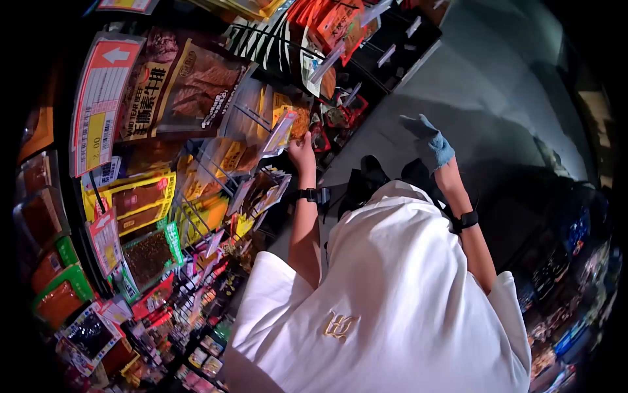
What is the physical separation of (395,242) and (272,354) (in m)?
0.228

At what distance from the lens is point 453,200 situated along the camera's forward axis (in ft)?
1.120

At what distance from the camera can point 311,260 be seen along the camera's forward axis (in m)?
0.444

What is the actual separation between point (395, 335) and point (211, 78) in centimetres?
38.3

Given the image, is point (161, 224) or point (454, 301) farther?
point (161, 224)

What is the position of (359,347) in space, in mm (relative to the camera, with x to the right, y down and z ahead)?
(40, 140, 170)

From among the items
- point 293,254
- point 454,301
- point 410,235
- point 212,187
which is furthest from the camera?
point 212,187

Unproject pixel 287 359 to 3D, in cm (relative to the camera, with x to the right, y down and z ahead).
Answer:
(-3.6, 16.4, 17.6)

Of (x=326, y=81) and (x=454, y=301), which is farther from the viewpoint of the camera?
(x=326, y=81)

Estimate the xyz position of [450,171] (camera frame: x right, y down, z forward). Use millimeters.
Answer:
(253, -76, 329)

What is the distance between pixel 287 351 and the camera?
186mm

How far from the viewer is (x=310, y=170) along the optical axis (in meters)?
0.522

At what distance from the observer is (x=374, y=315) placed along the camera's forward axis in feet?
0.644

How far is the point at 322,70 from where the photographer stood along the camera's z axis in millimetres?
301

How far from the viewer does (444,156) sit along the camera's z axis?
1.071ft

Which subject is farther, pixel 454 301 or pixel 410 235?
pixel 410 235

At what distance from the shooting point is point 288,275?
0.329 m

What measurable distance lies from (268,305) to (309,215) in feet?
0.867

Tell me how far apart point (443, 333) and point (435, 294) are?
2.30 inches

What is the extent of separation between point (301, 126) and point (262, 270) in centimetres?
38.8

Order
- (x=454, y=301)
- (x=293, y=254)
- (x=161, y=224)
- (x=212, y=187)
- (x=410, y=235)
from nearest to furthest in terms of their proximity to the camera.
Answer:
(x=454, y=301), (x=410, y=235), (x=293, y=254), (x=161, y=224), (x=212, y=187)

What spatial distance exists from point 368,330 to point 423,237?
0.558 ft

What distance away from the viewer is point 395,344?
16.2cm
